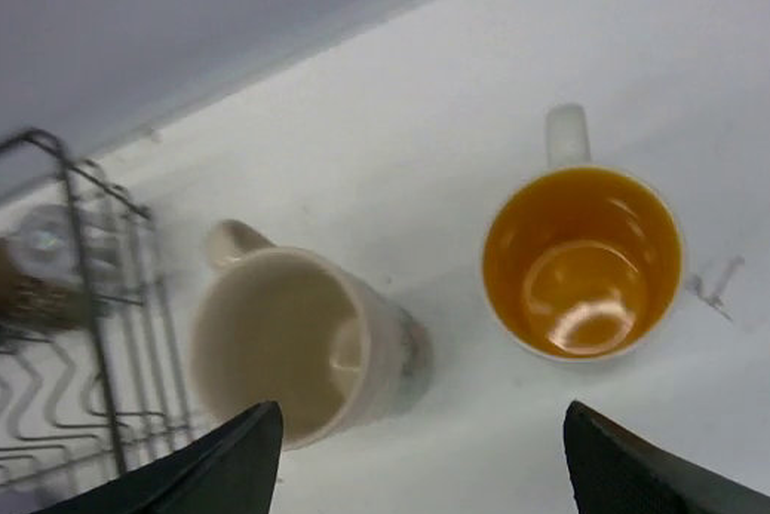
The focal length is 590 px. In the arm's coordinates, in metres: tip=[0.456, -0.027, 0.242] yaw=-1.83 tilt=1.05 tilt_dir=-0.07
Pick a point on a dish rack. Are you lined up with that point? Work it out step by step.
Dish rack: at (54, 412)
Spot straight below the gripper: (536, 406)
Error right in the picture ≈ -0.384 m
Error up in the picture ≈ -0.003 m
Picture right, in the arm's axes = (cos(yaw), sin(yaw)) = (cos(-1.83), sin(-1.83)) = (-0.256, -0.967)
Picture up, in the arm's axes = (-sin(yaw), cos(yaw)) = (0.967, -0.256)
Move = error right × picture right + error up × picture up = -0.384 × (-0.256, -0.967) + (-0.003) × (0.967, -0.256) = (0.095, 0.372) m
New position = tip + move = (0.456, -0.027) + (0.095, 0.372) = (0.551, 0.345) m
Length of the move = √(0.095² + 0.372²) = 0.384 m
Lined up (within 0.02 m)? 0.384 ≥ 0.02, so no
